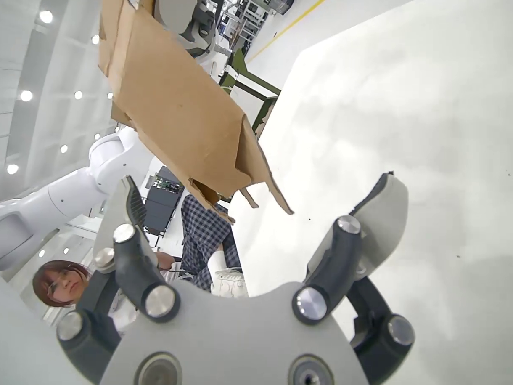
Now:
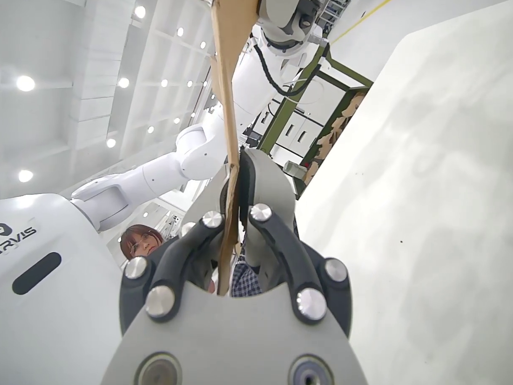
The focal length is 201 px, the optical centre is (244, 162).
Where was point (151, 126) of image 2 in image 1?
[64, 145]
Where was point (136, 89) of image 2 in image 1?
[41, 103]
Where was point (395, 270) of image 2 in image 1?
[306, 244]
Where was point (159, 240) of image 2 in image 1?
[84, 273]
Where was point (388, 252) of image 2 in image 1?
[300, 231]
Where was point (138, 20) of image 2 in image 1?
[43, 25]
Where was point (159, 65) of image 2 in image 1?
[70, 75]
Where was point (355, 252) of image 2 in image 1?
[277, 238]
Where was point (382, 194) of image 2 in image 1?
[293, 183]
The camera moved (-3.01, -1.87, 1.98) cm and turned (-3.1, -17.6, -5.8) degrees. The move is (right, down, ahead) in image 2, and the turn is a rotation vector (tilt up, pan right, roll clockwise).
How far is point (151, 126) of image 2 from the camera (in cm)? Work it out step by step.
In image 1: (64, 145)
Lens distortion: too large to triangulate
Estimated depth ≈ 532.3 cm
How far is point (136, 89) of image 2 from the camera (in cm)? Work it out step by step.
In image 1: (41, 103)
Lens distortion: too large to triangulate
Estimated depth ≈ 429.4 cm
